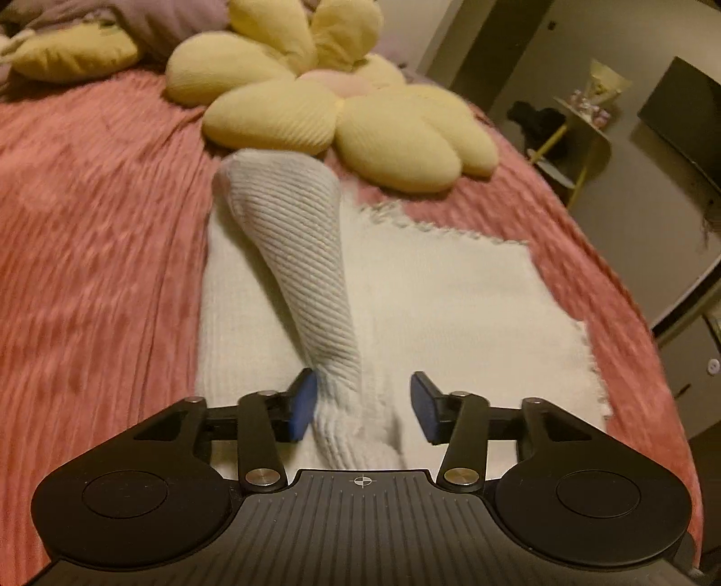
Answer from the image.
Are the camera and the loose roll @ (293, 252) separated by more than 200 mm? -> no
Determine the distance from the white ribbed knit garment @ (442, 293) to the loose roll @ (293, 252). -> 146 mm
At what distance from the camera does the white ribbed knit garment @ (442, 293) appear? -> 276 mm
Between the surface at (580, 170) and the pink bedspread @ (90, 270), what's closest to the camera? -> the pink bedspread @ (90, 270)
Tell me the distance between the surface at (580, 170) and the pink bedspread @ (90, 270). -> 2391 mm
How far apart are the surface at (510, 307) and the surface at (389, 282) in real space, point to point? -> 122 mm
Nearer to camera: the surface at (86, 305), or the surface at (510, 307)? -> the surface at (86, 305)
